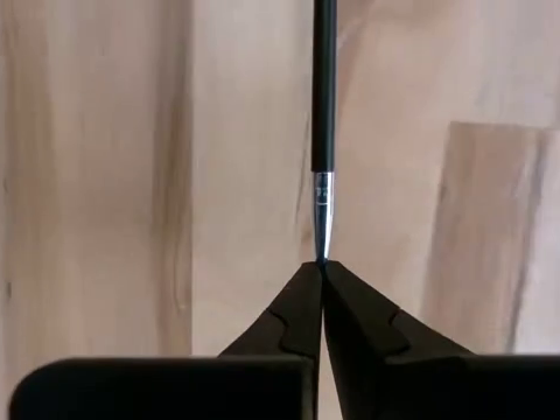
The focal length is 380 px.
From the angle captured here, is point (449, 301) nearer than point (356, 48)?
No

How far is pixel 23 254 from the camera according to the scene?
5.17 inches

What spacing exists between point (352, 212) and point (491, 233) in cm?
5.6

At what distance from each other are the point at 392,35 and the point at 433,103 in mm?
27

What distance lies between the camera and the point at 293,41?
0.121 metres

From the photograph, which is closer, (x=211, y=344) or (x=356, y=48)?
(x=356, y=48)

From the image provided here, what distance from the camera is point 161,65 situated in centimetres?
12.0

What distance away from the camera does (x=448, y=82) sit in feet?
0.419

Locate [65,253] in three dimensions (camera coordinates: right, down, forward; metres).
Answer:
(-0.074, 0.015, 0.132)

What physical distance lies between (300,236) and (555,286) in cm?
10.8

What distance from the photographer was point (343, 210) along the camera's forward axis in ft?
0.445

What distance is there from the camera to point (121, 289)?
0.449 ft

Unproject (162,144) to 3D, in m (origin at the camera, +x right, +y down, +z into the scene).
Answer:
(-0.039, -0.022, 0.126)

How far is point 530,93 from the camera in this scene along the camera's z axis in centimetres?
13.1

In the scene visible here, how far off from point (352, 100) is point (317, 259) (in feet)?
0.187

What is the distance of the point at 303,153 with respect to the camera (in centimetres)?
13.0
